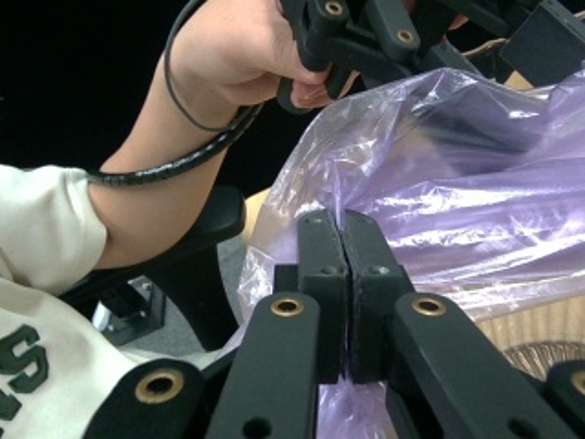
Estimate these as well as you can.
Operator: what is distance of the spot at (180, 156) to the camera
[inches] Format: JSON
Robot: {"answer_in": 12.2}
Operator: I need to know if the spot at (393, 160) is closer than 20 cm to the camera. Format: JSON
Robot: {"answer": true}
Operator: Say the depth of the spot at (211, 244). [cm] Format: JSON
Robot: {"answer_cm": 40.9}
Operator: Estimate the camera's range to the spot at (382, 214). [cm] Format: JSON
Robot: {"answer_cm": 12.2}
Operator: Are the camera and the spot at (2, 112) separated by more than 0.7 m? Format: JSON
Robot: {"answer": true}
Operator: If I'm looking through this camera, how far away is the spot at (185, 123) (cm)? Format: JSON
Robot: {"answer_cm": 28.1}
